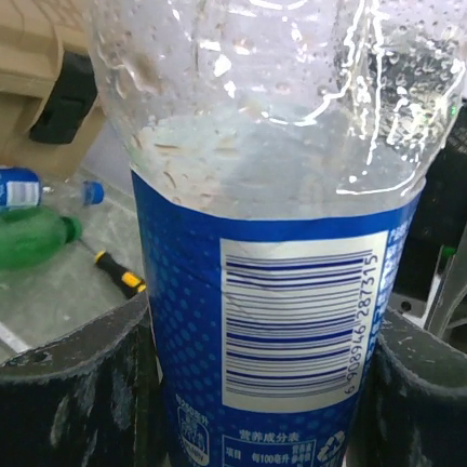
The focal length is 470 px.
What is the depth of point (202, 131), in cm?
6.3
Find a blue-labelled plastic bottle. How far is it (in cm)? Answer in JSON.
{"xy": [277, 59], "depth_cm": 6.0}
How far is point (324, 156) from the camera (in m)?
0.06
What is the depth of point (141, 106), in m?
0.06
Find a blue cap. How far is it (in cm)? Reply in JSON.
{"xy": [92, 186], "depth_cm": 59.7}
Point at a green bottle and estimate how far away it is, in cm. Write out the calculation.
Pixel: (0, 241)
Edges: (3, 212), (14, 269)
Size in pixels = √((14 - 3)² + (269 - 212)²) = 58 px
Actual size ≈ 5.7 cm
Depth = focal length · actual size / size in pixels = 470 · 5.7 / 58 = 46.2 cm
